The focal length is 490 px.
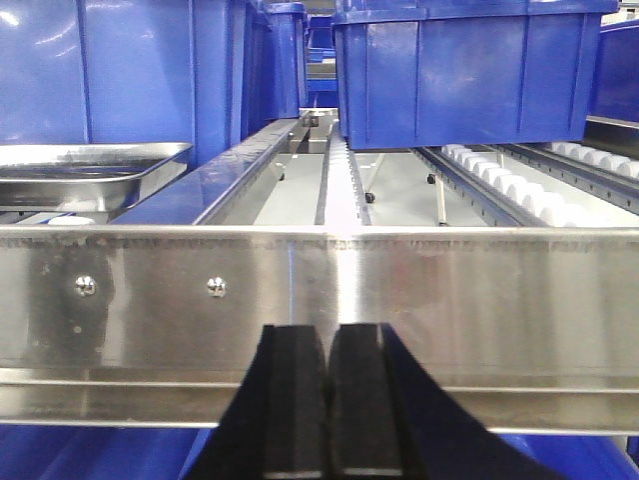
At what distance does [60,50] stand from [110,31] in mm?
49

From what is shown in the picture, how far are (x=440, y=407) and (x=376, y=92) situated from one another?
0.62 meters

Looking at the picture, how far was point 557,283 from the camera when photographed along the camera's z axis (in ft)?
0.69

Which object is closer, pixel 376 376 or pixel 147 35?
pixel 376 376

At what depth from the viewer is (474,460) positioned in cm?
6.7

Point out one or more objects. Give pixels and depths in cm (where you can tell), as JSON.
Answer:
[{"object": "steel band", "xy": [419, 290]}, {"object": "silver tray", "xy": [90, 166], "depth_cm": 43.6}]

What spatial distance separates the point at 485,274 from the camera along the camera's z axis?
21.0cm

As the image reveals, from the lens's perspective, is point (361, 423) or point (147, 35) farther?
point (147, 35)

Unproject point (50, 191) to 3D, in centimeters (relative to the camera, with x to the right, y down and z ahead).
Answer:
(-17.7, -2.1, 32.8)

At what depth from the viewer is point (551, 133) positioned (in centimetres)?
68.0

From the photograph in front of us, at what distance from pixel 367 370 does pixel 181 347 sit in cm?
14.6

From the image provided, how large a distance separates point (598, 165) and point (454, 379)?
0.46 m

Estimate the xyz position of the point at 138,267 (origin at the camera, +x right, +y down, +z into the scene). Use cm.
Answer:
(-7.7, 1.9, 21.2)

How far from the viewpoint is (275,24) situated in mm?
861

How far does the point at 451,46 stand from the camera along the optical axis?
0.63 m

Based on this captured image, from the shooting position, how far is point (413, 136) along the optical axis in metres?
0.69

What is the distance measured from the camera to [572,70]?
2.114ft

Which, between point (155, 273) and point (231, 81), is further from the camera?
point (231, 81)
